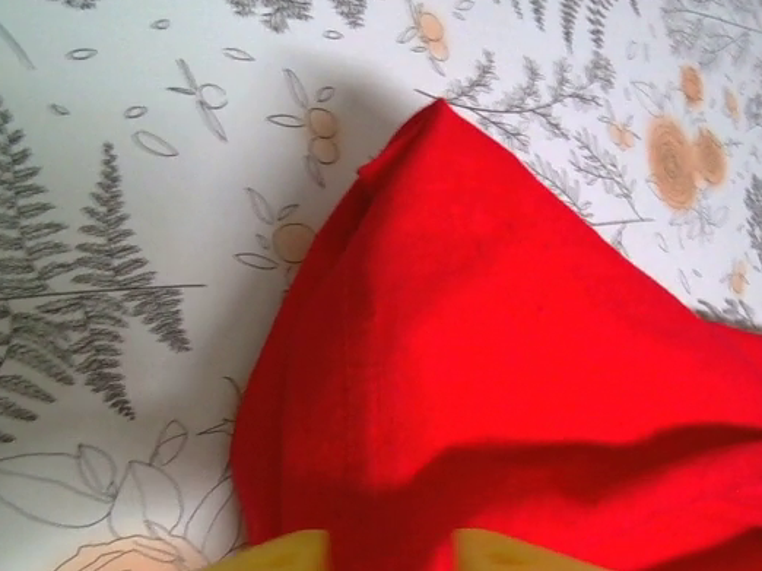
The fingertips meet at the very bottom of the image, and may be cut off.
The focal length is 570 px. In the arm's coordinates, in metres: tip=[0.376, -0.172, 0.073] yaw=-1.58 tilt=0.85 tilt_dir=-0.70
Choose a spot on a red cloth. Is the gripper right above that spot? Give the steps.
Red cloth: at (523, 361)
Spot straight below the gripper: (297, 530)
Error right in the picture ≈ 0.084 m
Error up in the picture ≈ 0.043 m
Picture right, in the arm's axes = (cos(yaw), sin(yaw)) = (cos(-1.58), sin(-1.58)) = (-0.009, -1.000)
Picture up, in the arm's axes = (-sin(yaw), cos(yaw)) = (1.000, -0.009)
Move = error right × picture right + error up × picture up = 0.084 × (-0.009, -1.000) + 0.043 × (1.000, -0.009) = (0.042, -0.084) m
Target = tip + move = (0.376, -0.172) + (0.042, -0.084) = (0.418, -0.256) m
Length of the move = √(0.042² + (-0.084)²) = 0.094 m
Lined up (within 0.02 m)? 0.094 ≥ 0.02, so no
